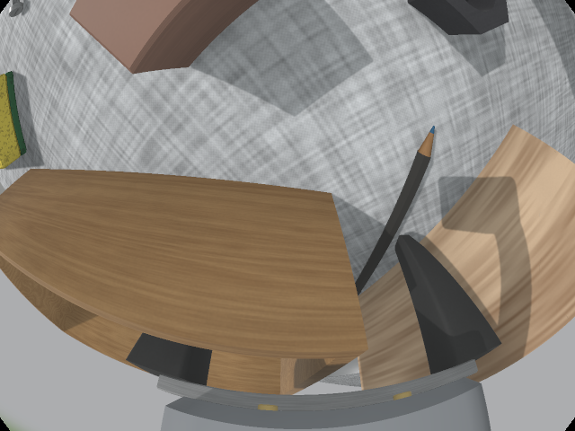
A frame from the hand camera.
[request] depth from camera for the block seen at (488, 265)
[reply] 2.8 inches
[request] How far off is the pencil seen at (398, 209) from whoever took this picture?
[reply] 3.9 inches
[request] What's the z-distance of the point at (250, 180) from the camera?
[reply] 3.8 inches
